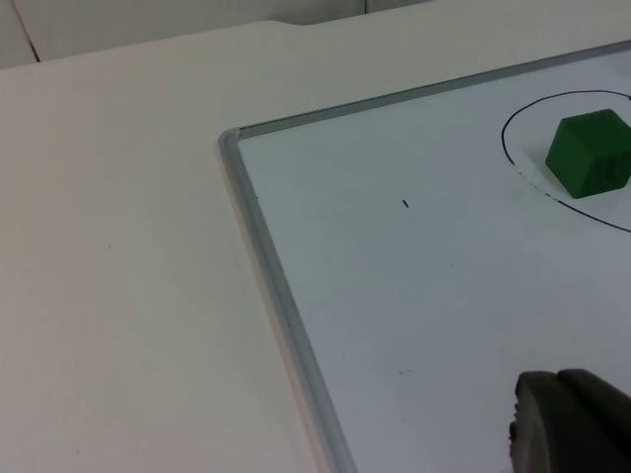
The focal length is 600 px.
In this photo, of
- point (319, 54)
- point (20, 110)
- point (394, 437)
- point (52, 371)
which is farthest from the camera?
point (319, 54)

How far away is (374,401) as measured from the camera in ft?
1.32

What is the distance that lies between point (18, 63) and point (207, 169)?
312mm

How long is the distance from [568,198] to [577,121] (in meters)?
0.06

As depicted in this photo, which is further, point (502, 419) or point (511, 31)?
point (511, 31)

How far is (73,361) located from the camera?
1.409 feet

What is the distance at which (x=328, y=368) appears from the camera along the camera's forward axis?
419 mm

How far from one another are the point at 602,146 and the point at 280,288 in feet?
0.92

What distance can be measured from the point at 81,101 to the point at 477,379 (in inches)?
18.97

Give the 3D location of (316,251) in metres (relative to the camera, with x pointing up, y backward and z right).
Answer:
(-0.004, -0.489, -0.002)

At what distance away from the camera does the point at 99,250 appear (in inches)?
19.57

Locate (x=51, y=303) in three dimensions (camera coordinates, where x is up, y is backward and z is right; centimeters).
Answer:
(-4.2, -46.3, -20.3)

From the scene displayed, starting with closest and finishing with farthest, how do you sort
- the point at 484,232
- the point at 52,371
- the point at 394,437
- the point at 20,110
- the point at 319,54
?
the point at 394,437 → the point at 52,371 → the point at 484,232 → the point at 20,110 → the point at 319,54

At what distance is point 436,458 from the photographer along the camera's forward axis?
1.233 feet

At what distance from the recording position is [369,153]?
22.29 inches

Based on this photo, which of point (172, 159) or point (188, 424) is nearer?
point (188, 424)

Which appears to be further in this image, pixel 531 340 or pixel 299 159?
pixel 299 159

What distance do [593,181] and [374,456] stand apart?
0.975ft

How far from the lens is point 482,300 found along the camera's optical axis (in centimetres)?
45.4

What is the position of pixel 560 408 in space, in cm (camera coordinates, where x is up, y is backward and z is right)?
(-2.6, -10.0, 3.9)

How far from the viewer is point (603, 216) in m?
0.51

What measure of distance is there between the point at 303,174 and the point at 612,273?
0.27 metres

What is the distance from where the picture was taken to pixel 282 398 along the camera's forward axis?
1.333 ft
